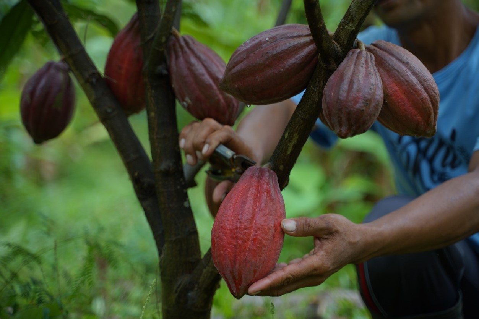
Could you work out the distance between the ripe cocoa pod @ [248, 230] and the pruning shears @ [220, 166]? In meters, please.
0.309 meters
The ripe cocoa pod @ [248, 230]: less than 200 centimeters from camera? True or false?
true
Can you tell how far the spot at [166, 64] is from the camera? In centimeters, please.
120.8 centimeters
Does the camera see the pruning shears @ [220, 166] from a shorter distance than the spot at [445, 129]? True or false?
true
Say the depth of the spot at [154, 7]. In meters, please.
1.229 meters
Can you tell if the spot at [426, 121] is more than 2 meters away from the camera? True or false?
false
